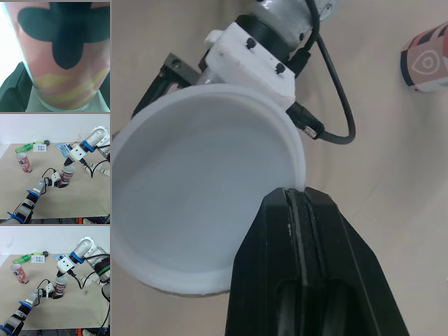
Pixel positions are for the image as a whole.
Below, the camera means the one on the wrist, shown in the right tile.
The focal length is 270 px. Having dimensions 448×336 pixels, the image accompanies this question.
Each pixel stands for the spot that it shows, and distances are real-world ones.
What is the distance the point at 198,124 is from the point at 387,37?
284mm

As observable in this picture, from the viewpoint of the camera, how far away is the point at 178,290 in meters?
0.094

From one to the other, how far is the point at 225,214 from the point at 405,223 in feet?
0.975

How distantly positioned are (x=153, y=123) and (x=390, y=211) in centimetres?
30.4

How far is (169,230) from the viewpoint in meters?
0.101

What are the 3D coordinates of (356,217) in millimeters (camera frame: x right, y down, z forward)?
(85, 55, 308)

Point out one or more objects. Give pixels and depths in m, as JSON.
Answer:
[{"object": "white lid", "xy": [197, 211], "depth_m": 0.108}]

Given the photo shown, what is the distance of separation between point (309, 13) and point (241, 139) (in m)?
0.130

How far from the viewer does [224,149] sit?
0.109 meters

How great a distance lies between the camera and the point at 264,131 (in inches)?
4.15

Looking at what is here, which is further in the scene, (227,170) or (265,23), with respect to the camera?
(265,23)

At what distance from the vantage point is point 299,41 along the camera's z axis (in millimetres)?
195

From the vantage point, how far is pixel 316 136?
0.610 ft

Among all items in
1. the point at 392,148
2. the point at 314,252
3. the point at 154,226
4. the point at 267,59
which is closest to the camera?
the point at 314,252

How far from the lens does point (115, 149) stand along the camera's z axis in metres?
0.083

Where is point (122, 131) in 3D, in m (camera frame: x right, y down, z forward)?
(-0.049, -0.011, 0.084)

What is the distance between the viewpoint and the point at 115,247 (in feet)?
0.281

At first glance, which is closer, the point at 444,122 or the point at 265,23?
the point at 265,23
